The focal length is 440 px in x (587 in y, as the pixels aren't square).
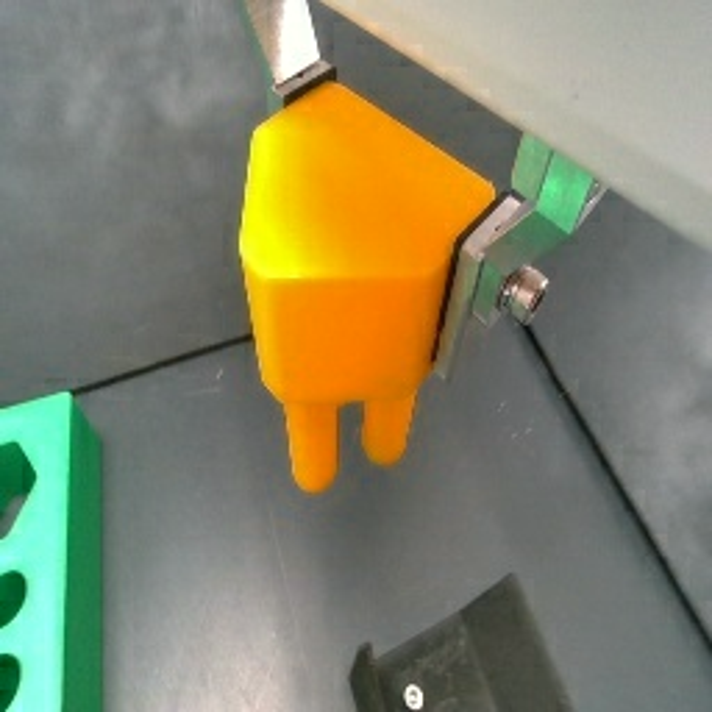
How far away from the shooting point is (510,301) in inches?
4.40

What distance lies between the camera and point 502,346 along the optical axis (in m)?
0.39

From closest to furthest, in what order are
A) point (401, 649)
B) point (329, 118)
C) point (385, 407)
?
point (329, 118) → point (385, 407) → point (401, 649)

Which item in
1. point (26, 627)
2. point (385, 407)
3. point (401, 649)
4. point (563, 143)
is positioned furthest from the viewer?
point (401, 649)

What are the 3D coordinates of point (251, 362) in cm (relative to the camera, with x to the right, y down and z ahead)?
(-7.9, 0.2, 36.2)

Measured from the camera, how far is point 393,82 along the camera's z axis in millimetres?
371

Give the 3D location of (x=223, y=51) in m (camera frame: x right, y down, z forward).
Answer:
(-0.094, -0.176, 0.329)

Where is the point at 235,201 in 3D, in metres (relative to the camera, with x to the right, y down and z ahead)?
(-0.089, -0.094, 0.346)

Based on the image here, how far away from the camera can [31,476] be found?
292 millimetres

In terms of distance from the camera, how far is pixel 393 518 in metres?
0.31

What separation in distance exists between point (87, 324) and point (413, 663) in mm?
295

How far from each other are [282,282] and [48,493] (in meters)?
0.23

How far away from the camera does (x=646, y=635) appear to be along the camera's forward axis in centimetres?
28.5

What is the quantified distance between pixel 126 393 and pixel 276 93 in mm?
268

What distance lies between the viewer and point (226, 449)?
0.33 meters

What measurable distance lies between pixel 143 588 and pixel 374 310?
0.816 ft

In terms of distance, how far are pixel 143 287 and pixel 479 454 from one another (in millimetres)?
279

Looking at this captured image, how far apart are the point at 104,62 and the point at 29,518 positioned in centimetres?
23.5

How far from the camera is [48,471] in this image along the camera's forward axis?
25.9 cm

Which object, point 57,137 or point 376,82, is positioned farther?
point 376,82

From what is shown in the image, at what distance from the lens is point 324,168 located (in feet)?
0.41

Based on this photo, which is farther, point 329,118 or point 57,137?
point 57,137

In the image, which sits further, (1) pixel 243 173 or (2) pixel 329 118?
(1) pixel 243 173
